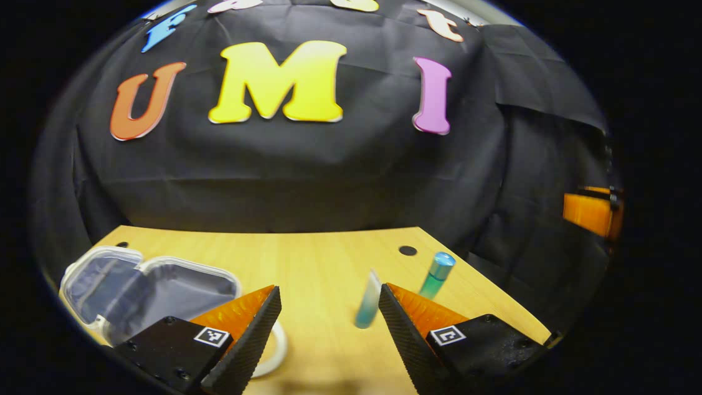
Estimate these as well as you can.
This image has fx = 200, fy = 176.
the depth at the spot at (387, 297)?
~118 millimetres
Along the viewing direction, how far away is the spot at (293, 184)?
~501 millimetres
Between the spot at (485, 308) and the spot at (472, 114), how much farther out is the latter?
~321 millimetres
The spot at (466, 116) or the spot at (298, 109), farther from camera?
The spot at (466, 116)
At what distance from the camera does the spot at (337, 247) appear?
~503 millimetres
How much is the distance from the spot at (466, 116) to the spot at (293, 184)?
~682 millimetres
